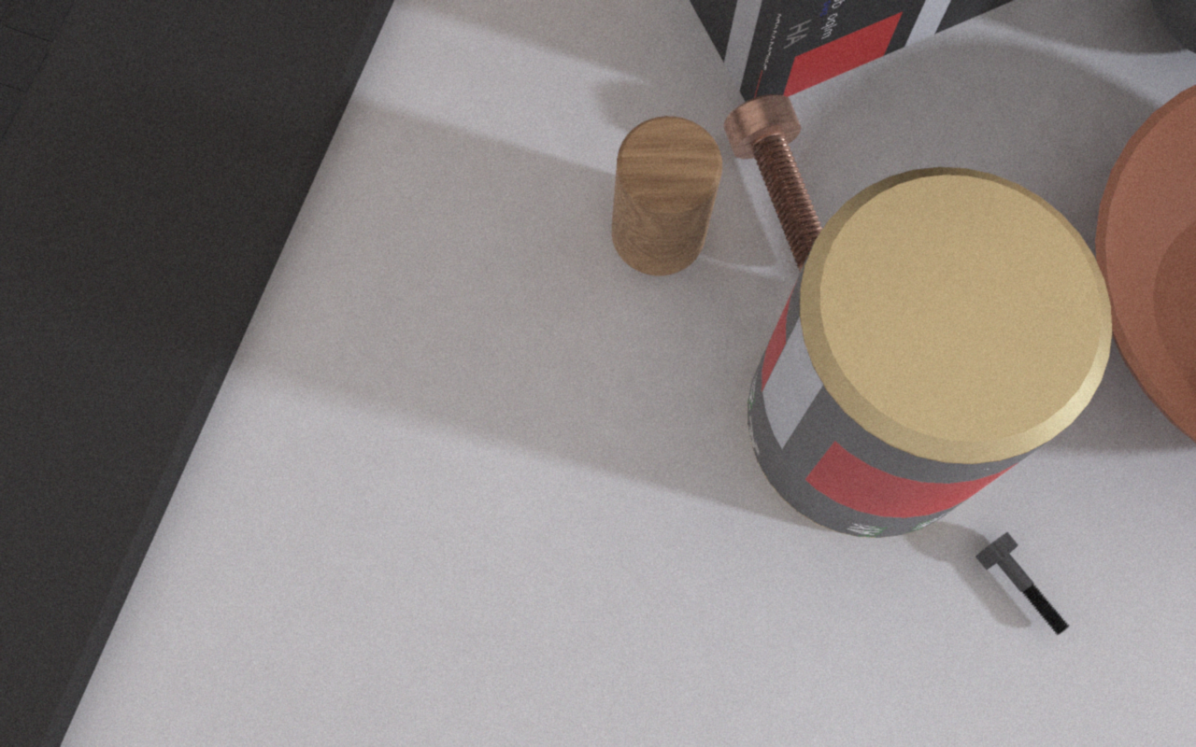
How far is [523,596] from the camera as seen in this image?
16.40 inches

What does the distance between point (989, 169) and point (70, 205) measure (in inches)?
11.52

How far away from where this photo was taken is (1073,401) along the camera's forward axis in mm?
323

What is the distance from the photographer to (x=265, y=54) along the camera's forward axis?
1.482 ft

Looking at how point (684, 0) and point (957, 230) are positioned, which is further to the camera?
point (684, 0)

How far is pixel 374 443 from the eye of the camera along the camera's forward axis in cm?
42.9

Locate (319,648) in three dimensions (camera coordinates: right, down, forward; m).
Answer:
(-0.082, 0.081, 0.411)

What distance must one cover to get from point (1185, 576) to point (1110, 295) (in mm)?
91

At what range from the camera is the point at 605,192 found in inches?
17.86

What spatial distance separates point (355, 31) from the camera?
455 millimetres

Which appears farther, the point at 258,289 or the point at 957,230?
the point at 258,289

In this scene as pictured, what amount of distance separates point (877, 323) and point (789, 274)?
0.401 feet

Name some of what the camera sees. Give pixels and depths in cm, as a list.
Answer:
- cylinder (664,194): 39.6 cm

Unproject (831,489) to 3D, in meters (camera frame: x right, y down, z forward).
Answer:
(0.063, 0.032, 0.381)

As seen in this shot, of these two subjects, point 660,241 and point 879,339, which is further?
point 660,241

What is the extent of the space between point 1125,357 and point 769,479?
0.351 feet

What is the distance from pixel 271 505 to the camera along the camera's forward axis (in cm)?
42.3

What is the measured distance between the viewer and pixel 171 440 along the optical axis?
41.5 centimetres
